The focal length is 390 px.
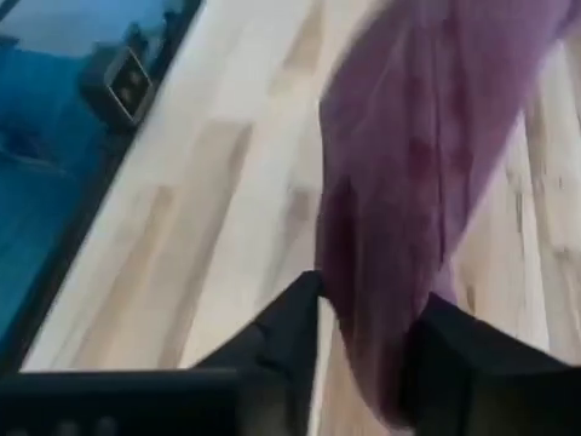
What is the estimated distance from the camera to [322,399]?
0.739 ft

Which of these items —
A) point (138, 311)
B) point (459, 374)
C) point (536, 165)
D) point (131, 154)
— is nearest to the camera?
point (459, 374)

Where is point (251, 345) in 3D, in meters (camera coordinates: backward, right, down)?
(-0.065, -0.006, 0.021)

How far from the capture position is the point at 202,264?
273mm

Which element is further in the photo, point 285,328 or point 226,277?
point 226,277

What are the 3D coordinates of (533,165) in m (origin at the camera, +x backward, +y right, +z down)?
(-0.288, 0.187, -0.041)

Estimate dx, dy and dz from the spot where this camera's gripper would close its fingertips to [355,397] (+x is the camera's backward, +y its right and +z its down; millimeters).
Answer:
(-116, 19, 85)

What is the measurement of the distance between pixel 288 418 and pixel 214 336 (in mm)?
203

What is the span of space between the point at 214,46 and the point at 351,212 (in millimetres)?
342

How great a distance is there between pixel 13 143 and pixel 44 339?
30.9 cm

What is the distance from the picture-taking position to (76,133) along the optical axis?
494 millimetres

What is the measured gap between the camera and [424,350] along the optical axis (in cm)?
7.3

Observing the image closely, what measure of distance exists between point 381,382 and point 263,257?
0.187m

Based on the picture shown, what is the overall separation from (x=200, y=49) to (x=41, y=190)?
246 mm

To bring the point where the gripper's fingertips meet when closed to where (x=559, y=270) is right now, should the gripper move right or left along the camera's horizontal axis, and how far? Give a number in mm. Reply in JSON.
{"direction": "right", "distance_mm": 162}

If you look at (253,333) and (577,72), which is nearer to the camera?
(253,333)

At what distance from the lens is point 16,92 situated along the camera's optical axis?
1.624ft

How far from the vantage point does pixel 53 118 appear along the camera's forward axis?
495 millimetres

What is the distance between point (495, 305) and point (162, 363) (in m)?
0.212

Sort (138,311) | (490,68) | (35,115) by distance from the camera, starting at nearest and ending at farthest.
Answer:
(490,68), (138,311), (35,115)

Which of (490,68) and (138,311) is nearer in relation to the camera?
(490,68)

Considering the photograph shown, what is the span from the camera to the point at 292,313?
7.7 centimetres

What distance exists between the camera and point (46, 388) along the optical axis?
36 mm

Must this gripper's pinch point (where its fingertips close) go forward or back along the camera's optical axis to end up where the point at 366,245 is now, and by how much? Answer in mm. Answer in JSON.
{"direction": "back", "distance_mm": 19}

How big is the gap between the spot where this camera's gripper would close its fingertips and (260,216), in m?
0.185

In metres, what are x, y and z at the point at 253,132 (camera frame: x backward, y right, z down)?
(-0.325, -0.030, -0.070)

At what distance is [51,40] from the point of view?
5.718ft
